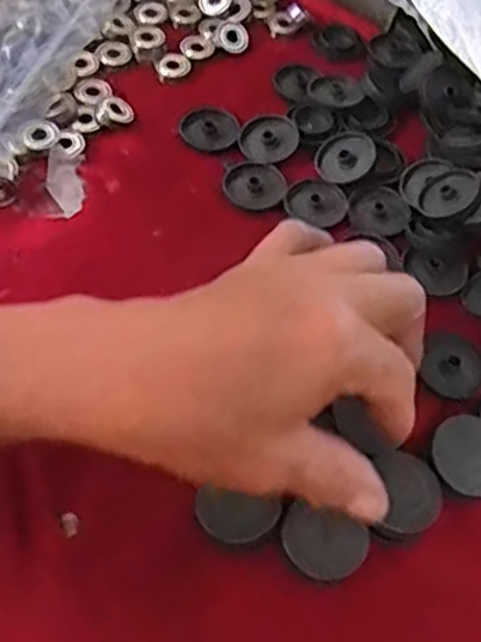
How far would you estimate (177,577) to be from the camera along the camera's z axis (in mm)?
320

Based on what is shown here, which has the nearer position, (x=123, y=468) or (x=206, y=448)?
(x=206, y=448)

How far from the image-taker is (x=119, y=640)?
0.32 meters

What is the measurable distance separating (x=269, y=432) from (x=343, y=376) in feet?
0.10

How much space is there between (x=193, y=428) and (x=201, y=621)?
10.0 cm

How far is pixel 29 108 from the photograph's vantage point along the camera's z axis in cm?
42.4

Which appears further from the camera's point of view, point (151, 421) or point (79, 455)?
point (79, 455)

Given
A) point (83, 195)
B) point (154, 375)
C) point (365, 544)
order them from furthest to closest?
point (83, 195) → point (365, 544) → point (154, 375)

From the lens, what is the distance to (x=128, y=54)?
0.47m

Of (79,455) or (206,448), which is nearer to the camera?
(206,448)

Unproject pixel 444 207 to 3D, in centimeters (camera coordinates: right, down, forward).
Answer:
(10.5, -5.8, 40.5)

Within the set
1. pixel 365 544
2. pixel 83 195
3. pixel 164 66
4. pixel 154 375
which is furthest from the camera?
pixel 164 66

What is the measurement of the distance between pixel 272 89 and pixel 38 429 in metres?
0.29

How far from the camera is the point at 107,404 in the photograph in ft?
0.82

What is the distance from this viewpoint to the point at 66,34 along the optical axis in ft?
1.42

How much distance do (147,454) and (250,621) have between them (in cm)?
9.5

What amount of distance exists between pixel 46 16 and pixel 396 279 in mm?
269

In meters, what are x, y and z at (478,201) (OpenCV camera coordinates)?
(0.120, -0.060, 0.396)

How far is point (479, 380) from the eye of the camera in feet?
1.23

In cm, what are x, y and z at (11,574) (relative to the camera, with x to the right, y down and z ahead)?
(-8.7, 9.5, 32.8)

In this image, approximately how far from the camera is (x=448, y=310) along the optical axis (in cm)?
38.8

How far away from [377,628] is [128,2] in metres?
0.38

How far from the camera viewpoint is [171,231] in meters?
0.41
